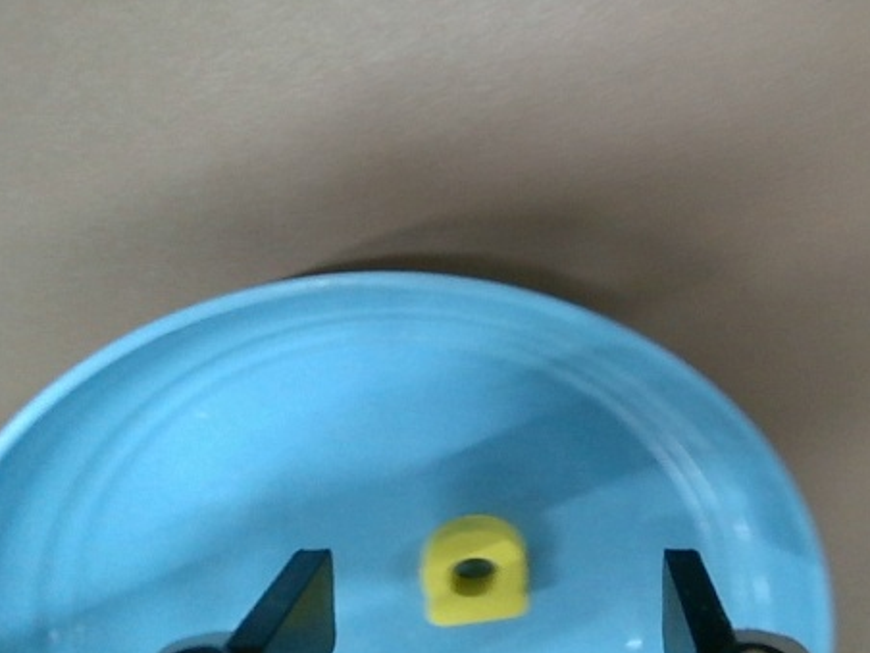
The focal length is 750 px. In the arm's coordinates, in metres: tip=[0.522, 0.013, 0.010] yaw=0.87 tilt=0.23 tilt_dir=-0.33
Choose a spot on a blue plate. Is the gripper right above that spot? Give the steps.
Blue plate: pixel (172, 465)
Going straight down, the gripper lands at: (497, 555)
Error right in the picture ~ -0.071 m
Error up in the picture ~ 0.025 m
Picture right, in the arm's axes = (cos(yaw), sin(yaw)) = (cos(0.87), sin(0.87)) = (0.645, 0.764)
Picture up, in the arm's axes = (-sin(yaw), cos(yaw)) = (-0.764, 0.645)
Move = error right * picture right + error up * picture up = -0.071 * (0.645, 0.764) + 0.025 * (-0.764, 0.645) = (-0.065, -0.038) m
New position = tip + move = (0.522, 0.013) + (-0.065, -0.038) = (0.457, -0.025) m
Distance to move = sqrt((-0.065)**2 + (-0.038)**2) = 0.075 m
Lined up (within 0.02 m)? 0.075 >= 0.02, so no
